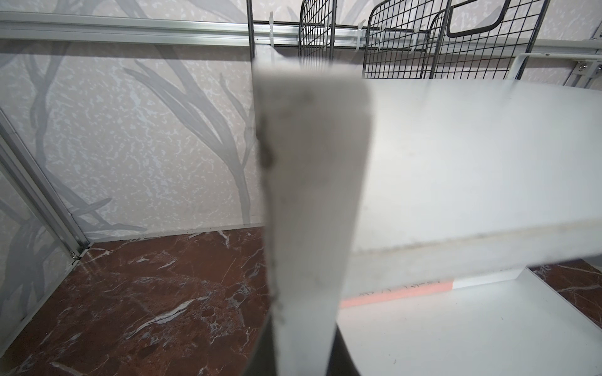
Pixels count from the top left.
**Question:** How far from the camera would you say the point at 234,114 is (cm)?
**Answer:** Around 43.2 cm.

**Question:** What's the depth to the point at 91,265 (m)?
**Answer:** 0.435 m, roughly.

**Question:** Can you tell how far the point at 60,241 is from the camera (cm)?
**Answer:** About 45.8 cm.

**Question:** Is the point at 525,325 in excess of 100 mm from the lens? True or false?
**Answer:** true

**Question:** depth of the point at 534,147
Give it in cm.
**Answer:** It's roughly 7.3 cm from the lens.

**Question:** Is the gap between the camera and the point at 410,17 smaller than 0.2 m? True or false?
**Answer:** false

